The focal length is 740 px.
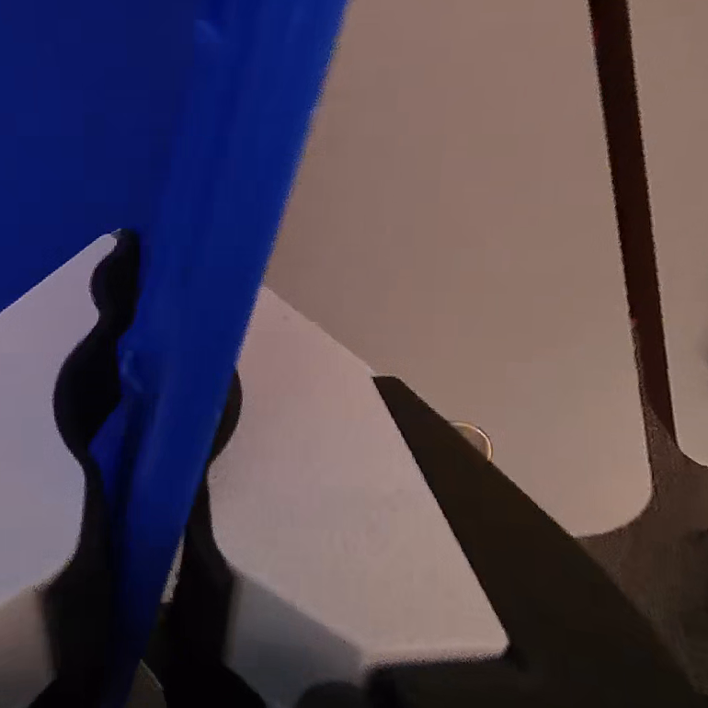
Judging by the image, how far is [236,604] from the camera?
71 millimetres

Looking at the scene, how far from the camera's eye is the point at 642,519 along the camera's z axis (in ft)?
4.550

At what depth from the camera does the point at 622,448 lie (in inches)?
14.08

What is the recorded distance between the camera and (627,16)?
11.40 inches
